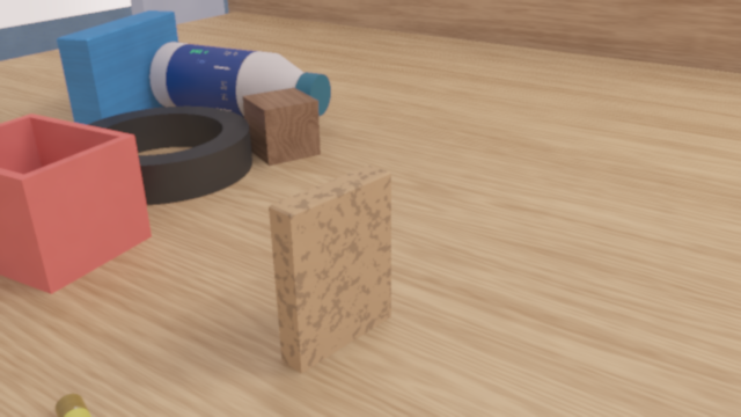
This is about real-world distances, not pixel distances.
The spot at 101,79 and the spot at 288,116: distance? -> 144 mm.
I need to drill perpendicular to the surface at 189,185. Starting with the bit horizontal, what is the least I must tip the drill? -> 0 degrees.
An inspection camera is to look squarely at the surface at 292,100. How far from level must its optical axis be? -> 88 degrees.
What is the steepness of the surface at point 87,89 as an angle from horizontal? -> 90 degrees.
